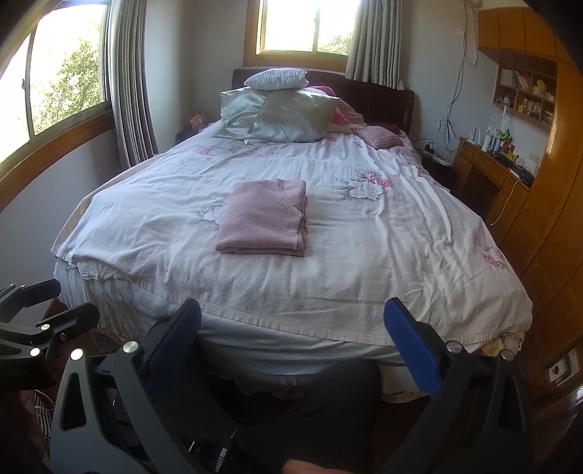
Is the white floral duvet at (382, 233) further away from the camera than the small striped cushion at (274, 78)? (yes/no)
No
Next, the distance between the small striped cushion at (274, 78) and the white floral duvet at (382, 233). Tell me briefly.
110.3 centimeters
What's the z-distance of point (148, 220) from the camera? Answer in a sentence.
The depth is 53.8 centimeters.
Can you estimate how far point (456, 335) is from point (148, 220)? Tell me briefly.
Just about 87.2 centimeters.
